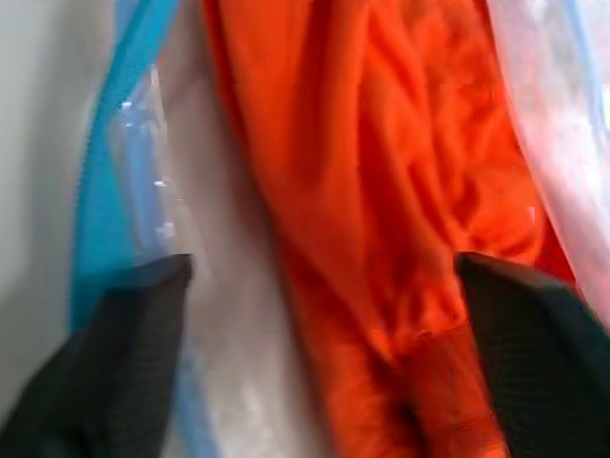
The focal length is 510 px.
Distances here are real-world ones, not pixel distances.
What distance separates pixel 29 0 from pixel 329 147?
7.0 cm

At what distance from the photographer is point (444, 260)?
125 mm

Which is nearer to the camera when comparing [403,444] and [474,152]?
[403,444]

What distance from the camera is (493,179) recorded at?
0.159 metres

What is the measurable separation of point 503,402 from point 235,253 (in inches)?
2.50

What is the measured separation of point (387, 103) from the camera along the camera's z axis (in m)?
0.129

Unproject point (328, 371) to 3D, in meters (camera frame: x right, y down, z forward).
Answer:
(0.005, 0.034, 0.121)

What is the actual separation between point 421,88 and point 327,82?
40mm

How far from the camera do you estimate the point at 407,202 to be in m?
0.127

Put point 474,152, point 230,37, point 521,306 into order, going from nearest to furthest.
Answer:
point 521,306, point 230,37, point 474,152

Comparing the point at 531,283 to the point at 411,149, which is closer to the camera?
the point at 531,283

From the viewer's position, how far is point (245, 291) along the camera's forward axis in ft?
0.386

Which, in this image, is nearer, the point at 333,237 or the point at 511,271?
the point at 511,271

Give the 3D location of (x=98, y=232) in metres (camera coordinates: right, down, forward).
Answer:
(-0.037, 0.001, 0.088)

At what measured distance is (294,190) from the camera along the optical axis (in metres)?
0.117

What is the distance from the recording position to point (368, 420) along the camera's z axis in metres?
0.121

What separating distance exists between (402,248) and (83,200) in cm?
7.4

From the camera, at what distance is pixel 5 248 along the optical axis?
87 mm

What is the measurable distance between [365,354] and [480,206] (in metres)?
0.059

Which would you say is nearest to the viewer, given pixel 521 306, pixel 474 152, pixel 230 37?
pixel 521 306

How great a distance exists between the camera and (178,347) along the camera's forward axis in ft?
0.282

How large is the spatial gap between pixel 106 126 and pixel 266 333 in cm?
5.8

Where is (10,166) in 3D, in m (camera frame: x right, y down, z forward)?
(-0.055, -0.012, 0.091)
